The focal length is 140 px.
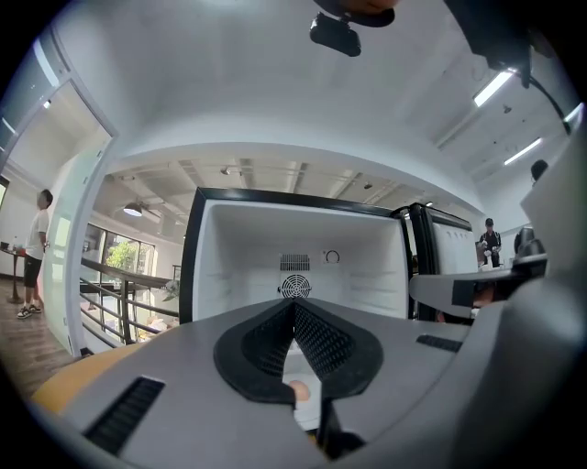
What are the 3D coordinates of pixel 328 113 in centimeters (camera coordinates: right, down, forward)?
(46.4, -145.5, 137.2)

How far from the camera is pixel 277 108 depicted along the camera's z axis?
1.267 m

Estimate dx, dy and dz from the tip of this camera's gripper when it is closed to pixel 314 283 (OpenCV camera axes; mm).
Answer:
(62, 106, 292)

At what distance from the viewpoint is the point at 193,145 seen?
0.994 m

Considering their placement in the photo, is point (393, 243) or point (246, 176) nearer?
point (393, 243)

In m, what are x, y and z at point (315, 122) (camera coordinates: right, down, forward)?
(0.271, -1.189, 1.274)

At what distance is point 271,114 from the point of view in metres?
1.220

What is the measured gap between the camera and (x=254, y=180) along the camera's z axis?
358.9cm

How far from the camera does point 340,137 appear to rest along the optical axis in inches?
49.51

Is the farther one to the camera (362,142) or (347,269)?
(362,142)

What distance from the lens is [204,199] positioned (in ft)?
0.648

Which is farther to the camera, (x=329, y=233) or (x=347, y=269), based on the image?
(x=347, y=269)

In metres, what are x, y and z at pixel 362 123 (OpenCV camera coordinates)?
(0.945, -1.427, 1.437)

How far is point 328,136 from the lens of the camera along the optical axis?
122.9 cm

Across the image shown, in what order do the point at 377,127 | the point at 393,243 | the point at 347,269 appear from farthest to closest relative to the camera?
the point at 377,127 > the point at 347,269 > the point at 393,243

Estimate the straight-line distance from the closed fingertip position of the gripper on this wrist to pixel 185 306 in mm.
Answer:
165

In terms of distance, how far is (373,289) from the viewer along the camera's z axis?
12.03 inches

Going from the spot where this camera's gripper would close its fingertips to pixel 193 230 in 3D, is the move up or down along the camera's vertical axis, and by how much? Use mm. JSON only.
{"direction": "up", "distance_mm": 54}

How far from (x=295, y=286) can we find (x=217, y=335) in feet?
1.141

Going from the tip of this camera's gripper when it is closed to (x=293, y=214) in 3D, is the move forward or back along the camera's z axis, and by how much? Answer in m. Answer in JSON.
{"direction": "forward", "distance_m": 0.123}

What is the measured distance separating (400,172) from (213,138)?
2032mm

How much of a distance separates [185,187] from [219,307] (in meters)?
4.374

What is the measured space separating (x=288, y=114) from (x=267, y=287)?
167.4cm

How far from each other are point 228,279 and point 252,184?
383.6 centimetres

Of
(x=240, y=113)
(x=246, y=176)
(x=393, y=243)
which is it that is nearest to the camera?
(x=393, y=243)

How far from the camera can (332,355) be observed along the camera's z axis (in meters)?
0.062

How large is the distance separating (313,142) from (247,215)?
127.5 centimetres
